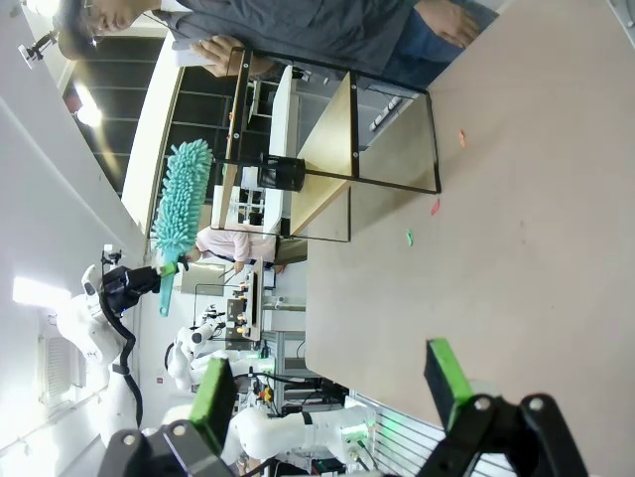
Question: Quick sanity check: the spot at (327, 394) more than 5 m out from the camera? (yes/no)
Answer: No

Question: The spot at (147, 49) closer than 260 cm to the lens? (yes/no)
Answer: No

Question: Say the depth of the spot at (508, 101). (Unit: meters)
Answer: 0.414 m

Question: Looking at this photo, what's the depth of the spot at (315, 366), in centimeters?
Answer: 113.3 cm

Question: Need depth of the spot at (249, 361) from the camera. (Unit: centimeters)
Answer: 247.8 cm

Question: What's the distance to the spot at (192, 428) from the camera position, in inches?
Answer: 3.8 in

